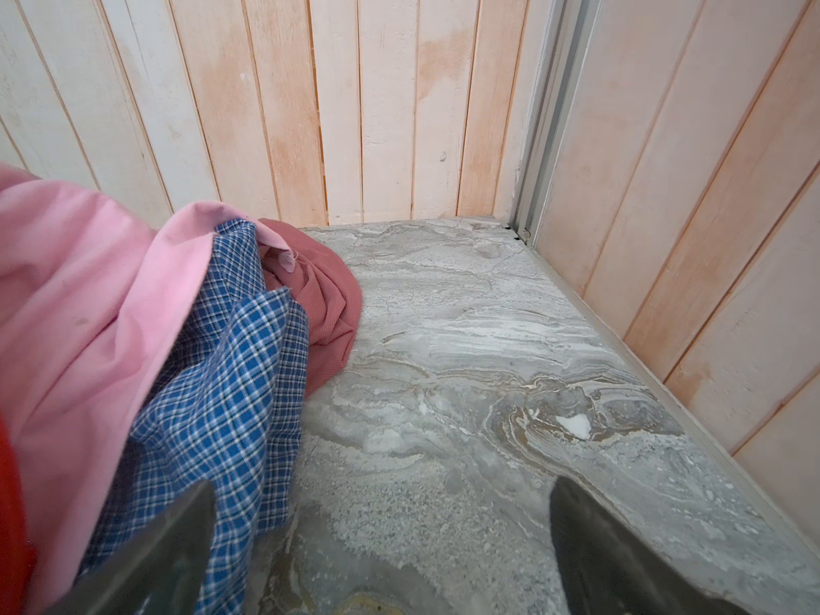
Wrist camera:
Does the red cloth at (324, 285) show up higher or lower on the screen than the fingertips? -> Higher.
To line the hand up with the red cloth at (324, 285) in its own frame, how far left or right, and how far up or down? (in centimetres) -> left: 4.9, down: 3.7
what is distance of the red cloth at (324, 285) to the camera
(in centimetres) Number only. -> 30.3
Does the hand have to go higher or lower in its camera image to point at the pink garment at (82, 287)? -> up
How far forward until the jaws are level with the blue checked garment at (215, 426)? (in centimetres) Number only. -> 3.3
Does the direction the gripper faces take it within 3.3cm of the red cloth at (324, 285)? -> No.
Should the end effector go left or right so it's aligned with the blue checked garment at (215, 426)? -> left
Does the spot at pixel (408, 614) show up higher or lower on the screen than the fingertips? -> Lower.
